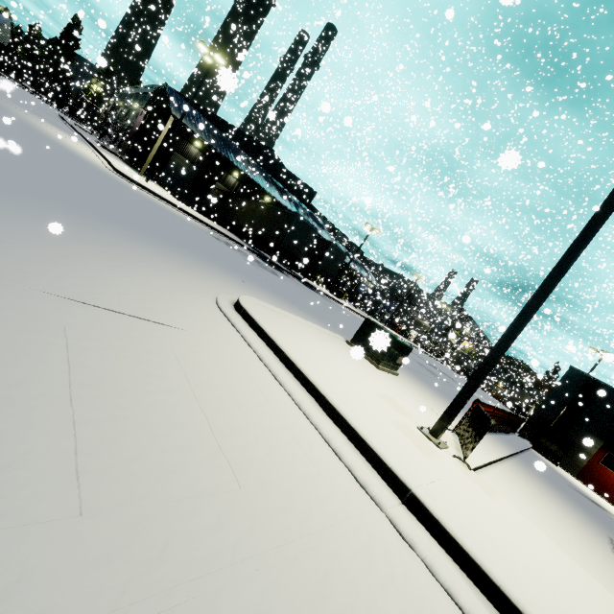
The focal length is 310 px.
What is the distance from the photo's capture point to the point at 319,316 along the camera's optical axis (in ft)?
48.0

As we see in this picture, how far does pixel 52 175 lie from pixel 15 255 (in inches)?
250

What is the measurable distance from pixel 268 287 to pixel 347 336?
4.27 metres

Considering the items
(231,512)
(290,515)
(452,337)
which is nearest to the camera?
(231,512)

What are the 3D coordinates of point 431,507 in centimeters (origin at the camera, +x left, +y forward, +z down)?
(-131, 324, 211)

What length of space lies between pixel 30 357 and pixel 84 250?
302 cm

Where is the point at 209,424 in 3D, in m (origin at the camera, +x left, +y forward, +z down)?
(0.88, 2.78, 1.06)

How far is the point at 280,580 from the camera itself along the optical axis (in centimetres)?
187

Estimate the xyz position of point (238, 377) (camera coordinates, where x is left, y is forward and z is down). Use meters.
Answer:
(0.88, 3.94, 0.90)

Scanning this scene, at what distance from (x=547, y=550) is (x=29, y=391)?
6155 mm

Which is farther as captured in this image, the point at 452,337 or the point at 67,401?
the point at 452,337

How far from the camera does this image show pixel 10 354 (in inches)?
85.5

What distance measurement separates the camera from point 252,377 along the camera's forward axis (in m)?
4.17

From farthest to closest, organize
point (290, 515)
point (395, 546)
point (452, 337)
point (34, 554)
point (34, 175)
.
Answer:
1. point (34, 175)
2. point (452, 337)
3. point (395, 546)
4. point (290, 515)
5. point (34, 554)

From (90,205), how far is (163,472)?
7776 mm

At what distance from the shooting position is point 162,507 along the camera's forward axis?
6.04 feet

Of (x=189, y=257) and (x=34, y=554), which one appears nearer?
(x=34, y=554)

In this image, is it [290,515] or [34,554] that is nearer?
[34,554]

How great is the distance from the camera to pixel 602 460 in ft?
52.0

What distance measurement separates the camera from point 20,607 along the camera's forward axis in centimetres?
118

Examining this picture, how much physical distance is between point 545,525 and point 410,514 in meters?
4.49

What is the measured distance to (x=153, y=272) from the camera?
5.65 m

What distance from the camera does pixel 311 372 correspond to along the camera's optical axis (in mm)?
4840
